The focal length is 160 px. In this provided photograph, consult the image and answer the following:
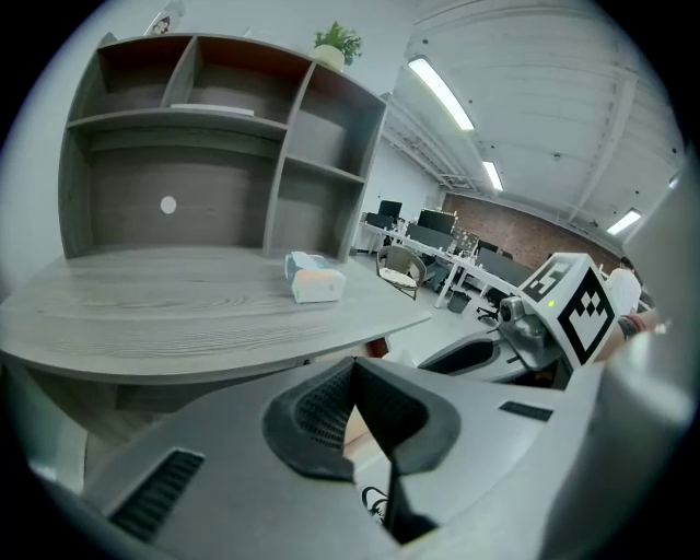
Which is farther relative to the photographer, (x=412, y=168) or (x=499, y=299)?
(x=412, y=168)

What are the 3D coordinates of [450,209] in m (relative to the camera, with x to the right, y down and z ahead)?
(3.018, -2.078, 4.320)

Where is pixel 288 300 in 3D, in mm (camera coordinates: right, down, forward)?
(-104, 37, 269)

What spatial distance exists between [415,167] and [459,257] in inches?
118.60

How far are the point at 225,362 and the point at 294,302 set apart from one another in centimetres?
14.6

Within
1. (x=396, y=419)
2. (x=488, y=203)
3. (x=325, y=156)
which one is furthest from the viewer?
(x=488, y=203)

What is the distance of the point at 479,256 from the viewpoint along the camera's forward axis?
1667mm

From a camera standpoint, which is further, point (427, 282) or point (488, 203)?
point (488, 203)

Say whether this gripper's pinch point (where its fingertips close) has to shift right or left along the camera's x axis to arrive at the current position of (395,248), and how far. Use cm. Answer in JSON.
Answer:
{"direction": "right", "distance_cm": 47.3}

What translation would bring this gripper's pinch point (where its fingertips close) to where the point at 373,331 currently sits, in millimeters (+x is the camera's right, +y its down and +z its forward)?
(30, 32, 145)

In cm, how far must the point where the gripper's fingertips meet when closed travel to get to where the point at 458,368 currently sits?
13.1

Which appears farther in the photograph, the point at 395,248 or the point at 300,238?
the point at 395,248

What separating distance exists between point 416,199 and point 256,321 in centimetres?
485.2

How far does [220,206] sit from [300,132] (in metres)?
0.314

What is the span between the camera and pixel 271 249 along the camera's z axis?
48.5cm

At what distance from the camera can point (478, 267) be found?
1691 millimetres

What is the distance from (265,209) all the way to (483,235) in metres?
5.096

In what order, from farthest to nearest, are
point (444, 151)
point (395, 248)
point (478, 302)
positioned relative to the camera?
point (478, 302), point (444, 151), point (395, 248)

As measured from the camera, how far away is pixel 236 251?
402 millimetres

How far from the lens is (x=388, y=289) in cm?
44.1

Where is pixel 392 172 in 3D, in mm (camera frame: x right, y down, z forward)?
(979, -2457, 3377)

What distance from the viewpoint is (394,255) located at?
5.611 feet

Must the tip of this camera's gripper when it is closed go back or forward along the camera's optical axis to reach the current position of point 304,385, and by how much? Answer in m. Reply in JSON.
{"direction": "back", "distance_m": 0.043}

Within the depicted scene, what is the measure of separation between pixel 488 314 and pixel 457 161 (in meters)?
3.202

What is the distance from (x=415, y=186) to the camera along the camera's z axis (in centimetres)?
384.4

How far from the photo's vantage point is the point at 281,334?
198mm

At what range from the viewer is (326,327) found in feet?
0.770
